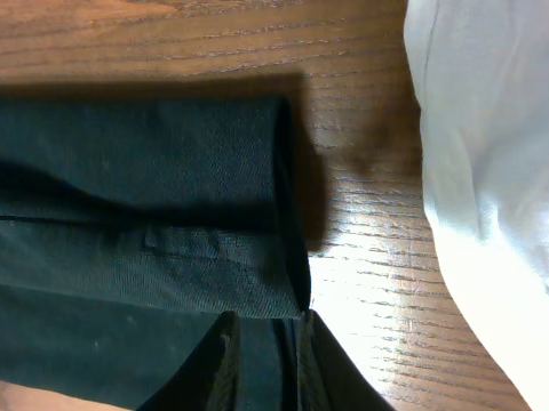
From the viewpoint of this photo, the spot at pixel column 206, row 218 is 13.0 centimeters away.
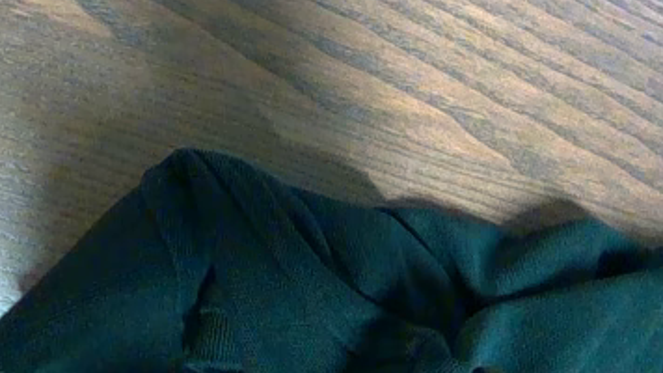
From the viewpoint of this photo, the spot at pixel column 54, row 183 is 18.3 centimeters away.
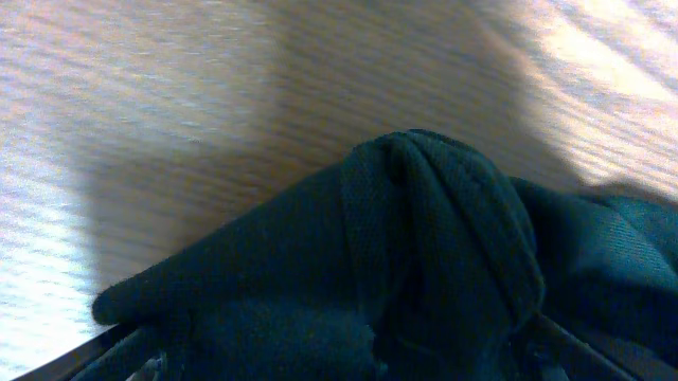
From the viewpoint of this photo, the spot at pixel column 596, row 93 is 11.6 centimeters away.
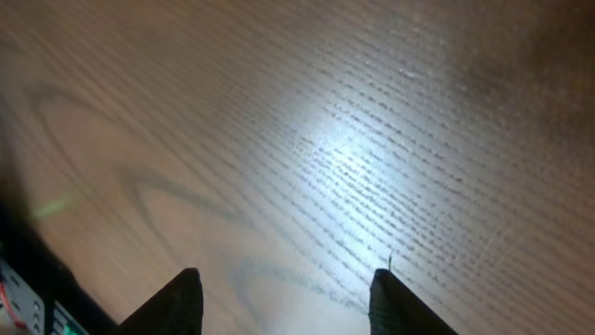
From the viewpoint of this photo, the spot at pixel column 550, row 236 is 14.3 centimeters away.
